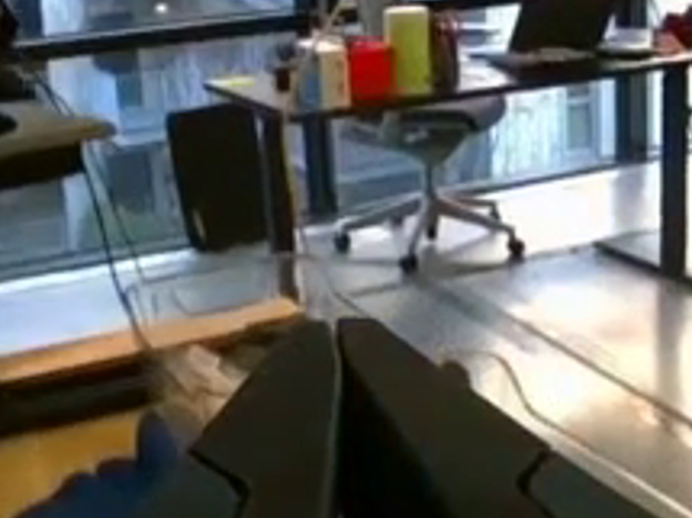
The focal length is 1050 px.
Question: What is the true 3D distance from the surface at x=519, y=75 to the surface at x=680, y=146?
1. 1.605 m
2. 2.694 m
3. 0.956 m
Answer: 3

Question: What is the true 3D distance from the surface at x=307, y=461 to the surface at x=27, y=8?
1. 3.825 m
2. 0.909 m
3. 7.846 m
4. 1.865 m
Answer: 1

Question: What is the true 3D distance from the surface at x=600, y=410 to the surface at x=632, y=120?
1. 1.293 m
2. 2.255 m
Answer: 2

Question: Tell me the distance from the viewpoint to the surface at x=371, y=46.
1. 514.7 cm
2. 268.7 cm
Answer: 2

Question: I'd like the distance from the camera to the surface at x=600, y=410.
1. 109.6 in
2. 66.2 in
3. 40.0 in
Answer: 1

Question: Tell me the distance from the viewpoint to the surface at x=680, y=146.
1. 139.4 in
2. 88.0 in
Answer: 1

